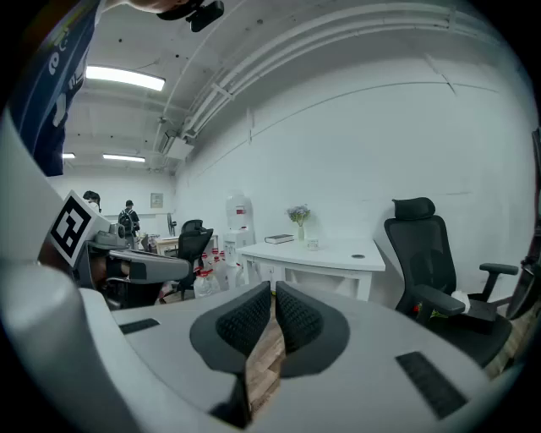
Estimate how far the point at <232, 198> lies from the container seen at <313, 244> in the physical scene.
4.0 ft

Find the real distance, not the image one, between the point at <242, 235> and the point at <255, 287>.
5.2 ft

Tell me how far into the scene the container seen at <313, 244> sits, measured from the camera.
2.6 ft

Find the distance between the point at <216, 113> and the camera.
8.5 ft

